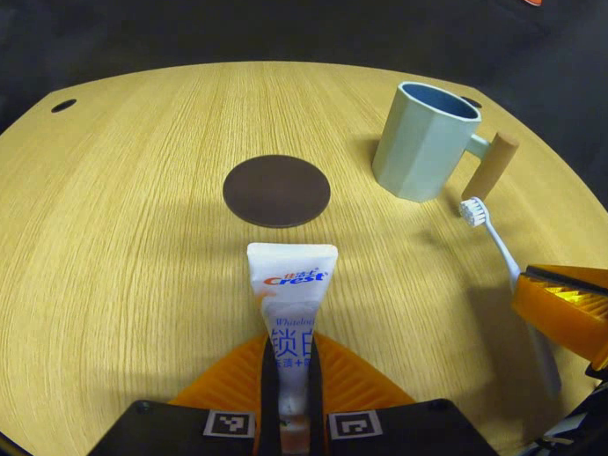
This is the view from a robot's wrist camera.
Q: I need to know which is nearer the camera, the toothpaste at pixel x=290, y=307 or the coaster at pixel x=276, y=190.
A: the toothpaste
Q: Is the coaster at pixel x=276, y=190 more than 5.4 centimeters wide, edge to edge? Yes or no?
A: yes
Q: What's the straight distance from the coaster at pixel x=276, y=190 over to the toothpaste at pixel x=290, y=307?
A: approximately 12.1 centimeters
